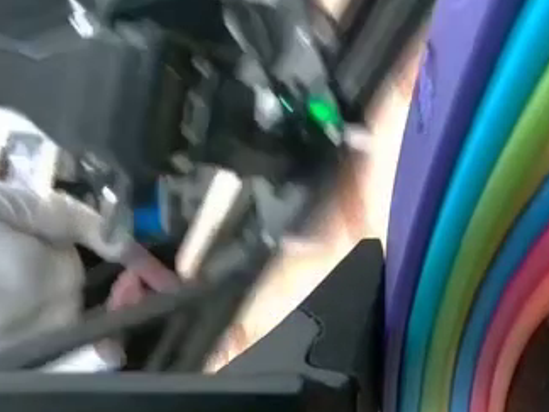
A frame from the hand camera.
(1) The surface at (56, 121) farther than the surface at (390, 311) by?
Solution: about 26.8cm
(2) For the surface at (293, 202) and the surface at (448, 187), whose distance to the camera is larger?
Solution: the surface at (293, 202)
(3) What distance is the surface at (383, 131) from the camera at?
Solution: about 32.3cm
